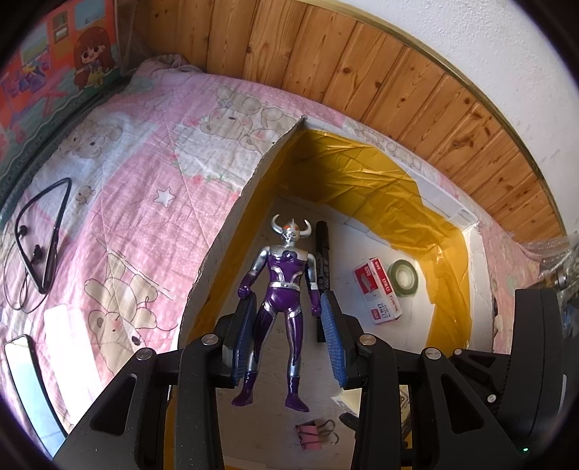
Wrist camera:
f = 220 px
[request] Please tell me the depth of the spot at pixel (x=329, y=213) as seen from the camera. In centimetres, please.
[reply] 25.5
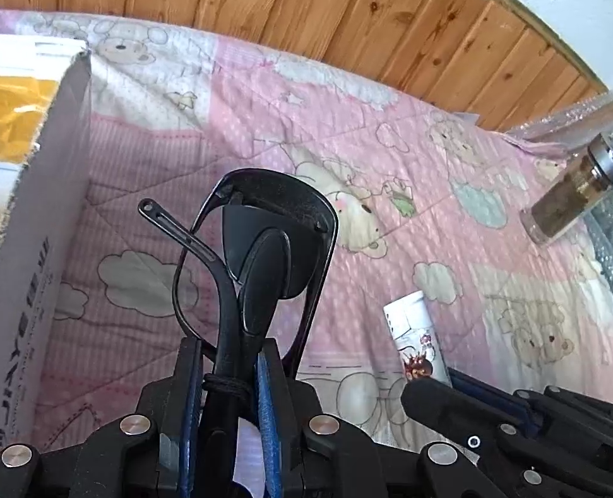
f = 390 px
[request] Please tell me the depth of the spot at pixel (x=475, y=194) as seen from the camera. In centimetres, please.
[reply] 47.1
